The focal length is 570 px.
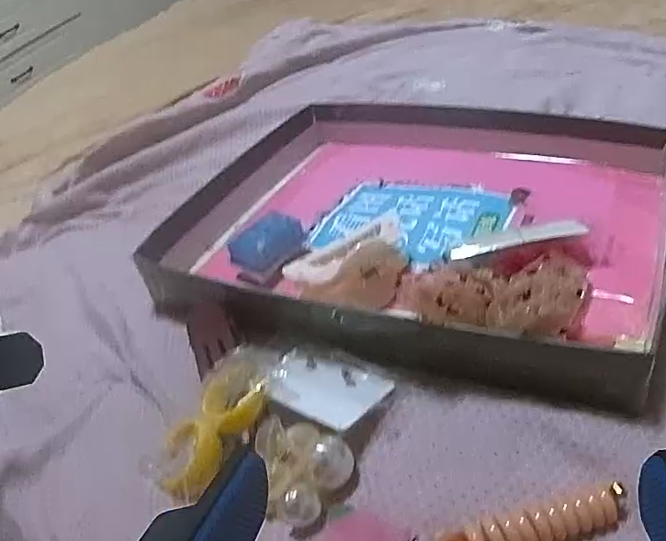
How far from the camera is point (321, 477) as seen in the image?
0.223 meters

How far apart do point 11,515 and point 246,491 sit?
24.0 cm

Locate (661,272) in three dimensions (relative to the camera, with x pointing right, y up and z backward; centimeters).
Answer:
(16.5, 0.1, -25.1)

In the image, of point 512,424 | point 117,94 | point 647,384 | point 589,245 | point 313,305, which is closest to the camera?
point 647,384

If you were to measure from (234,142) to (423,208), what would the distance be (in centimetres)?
22.8

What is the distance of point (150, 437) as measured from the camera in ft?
0.915

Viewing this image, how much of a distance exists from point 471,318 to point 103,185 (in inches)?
16.26

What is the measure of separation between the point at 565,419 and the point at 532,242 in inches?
4.11

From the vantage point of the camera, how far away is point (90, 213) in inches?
20.15

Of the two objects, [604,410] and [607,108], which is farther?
[607,108]

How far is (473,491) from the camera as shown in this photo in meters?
0.211

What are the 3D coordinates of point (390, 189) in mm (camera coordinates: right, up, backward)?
(41, 59, -405)

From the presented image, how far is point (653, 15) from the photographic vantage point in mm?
696

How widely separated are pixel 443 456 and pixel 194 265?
0.759 feet

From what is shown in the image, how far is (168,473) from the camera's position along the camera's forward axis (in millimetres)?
257

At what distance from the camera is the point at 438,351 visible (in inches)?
9.75

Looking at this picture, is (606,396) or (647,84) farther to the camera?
(647,84)

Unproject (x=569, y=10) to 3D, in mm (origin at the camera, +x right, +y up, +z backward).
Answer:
(340, 408, -744)

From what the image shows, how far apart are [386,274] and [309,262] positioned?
43 millimetres

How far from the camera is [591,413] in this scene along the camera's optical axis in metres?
0.220

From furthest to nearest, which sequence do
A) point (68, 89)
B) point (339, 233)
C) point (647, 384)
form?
point (68, 89) → point (339, 233) → point (647, 384)

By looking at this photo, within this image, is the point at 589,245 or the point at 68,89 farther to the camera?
the point at 68,89

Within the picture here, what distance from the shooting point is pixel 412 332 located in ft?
0.813
